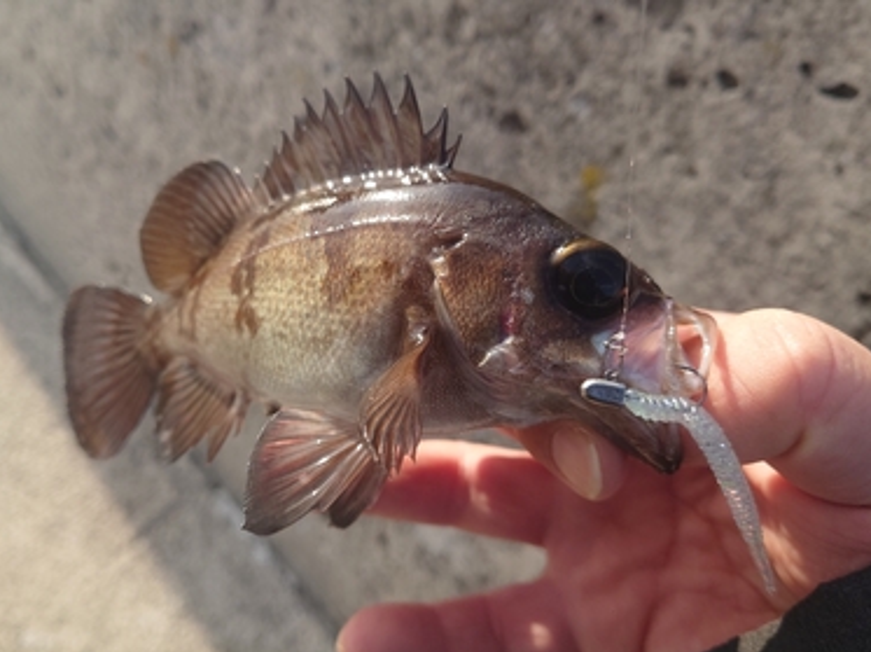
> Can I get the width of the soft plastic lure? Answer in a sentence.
My estimate is 0.2 inches.
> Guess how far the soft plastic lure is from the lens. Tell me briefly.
Around 8.0 inches.
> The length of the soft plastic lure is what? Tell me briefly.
Looks like 2.0 inches.
